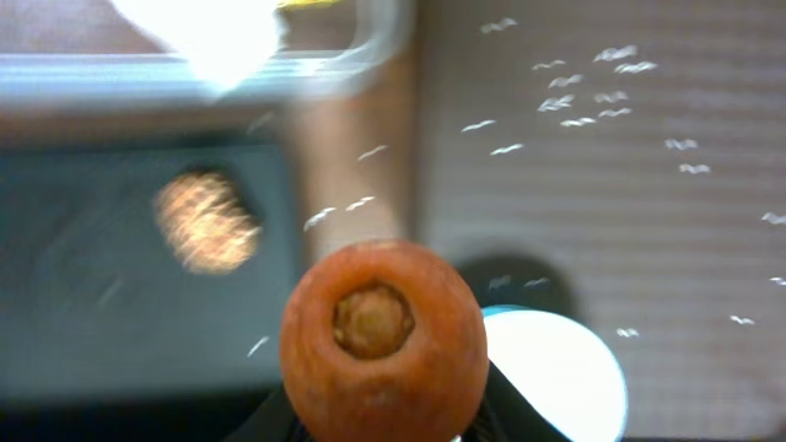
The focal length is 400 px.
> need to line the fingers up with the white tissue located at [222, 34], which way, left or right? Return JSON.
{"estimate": "left"}
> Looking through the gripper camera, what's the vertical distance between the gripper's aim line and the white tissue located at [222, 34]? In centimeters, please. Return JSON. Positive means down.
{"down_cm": -6.8}
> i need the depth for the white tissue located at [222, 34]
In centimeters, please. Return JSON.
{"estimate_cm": 23.8}
